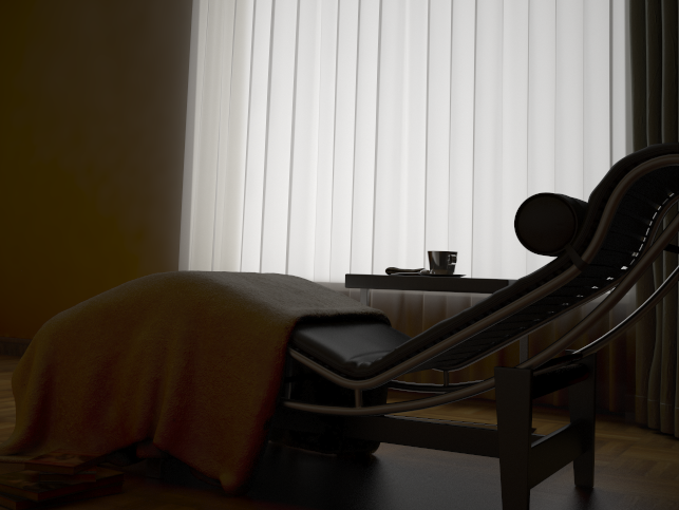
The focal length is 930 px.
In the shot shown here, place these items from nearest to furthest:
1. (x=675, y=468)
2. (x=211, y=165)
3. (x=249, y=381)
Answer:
(x=249, y=381)
(x=675, y=468)
(x=211, y=165)

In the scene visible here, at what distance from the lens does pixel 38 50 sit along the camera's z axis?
5176 mm

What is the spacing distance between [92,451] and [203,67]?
2.73 m

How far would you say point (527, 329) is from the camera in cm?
253

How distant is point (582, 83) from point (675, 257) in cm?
83

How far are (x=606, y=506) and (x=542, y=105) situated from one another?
76.8 inches

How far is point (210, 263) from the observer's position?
4538mm

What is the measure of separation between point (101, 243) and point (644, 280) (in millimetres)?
2755

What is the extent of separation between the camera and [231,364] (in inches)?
88.0

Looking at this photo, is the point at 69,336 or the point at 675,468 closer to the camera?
the point at 69,336

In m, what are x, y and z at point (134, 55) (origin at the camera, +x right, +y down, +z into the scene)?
(-1.09, -1.07, 4.86)

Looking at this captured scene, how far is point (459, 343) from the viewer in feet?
7.22

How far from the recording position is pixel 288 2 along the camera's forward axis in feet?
14.3

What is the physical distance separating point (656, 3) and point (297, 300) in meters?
1.92

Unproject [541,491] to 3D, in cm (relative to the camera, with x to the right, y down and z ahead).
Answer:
(49, 58, 241)

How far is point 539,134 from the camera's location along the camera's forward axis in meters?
3.82

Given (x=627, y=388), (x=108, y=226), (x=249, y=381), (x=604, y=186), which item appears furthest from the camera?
(x=108, y=226)

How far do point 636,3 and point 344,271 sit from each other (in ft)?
5.35

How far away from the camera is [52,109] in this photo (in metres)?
5.11

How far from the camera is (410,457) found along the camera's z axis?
2.76 m

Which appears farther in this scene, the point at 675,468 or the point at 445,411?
the point at 445,411

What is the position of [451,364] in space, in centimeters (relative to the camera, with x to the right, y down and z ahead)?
(30, 29, 259)

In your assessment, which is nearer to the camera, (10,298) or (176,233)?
(176,233)
